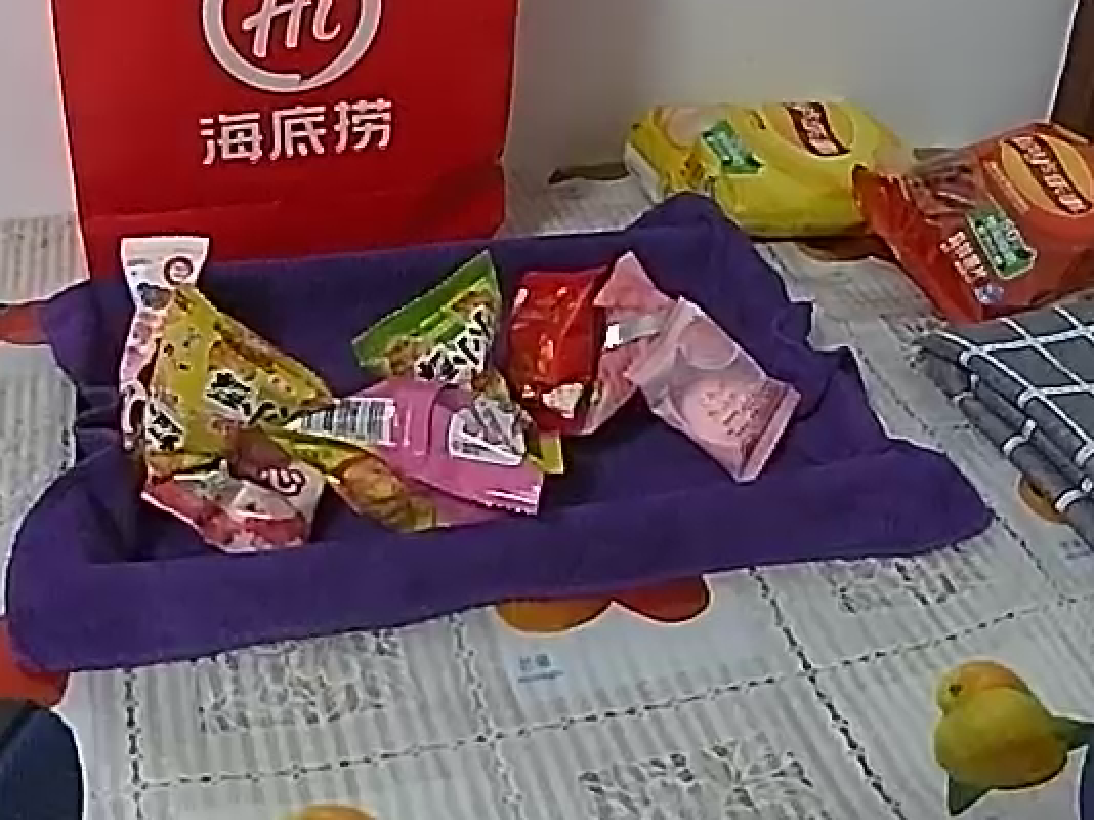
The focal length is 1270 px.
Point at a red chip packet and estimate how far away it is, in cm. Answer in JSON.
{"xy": [1015, 214], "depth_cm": 68.4}
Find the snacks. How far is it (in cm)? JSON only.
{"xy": [441, 408], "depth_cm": 45.9}
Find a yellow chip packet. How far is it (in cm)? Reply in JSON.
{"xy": [769, 152], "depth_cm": 72.3}
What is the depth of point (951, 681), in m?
0.46
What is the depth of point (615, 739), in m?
0.43
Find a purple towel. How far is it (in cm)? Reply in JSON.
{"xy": [482, 556], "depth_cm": 45.9}
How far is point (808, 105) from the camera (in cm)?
77.1
